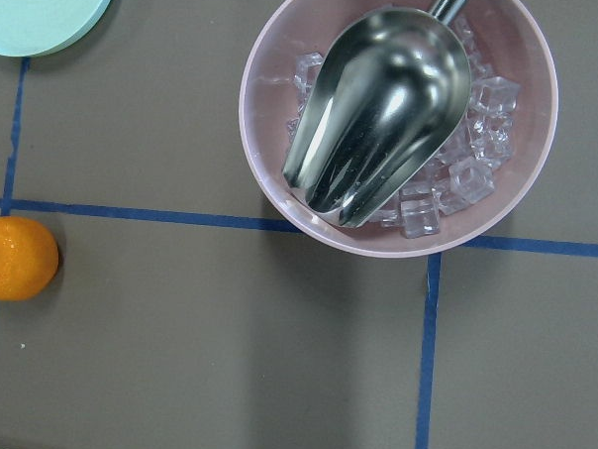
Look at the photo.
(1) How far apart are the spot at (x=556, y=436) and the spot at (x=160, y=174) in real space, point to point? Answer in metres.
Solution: Around 0.390 m.
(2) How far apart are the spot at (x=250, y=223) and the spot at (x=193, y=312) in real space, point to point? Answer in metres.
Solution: Around 0.093 m.
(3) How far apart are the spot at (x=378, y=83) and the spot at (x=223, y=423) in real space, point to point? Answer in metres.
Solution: Around 0.302 m.
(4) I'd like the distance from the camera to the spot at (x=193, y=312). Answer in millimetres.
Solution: I'd estimate 403 mm.
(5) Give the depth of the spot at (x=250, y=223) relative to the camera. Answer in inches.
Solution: About 15.8 in.
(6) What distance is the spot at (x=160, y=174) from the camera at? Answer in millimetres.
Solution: 417 mm or so.
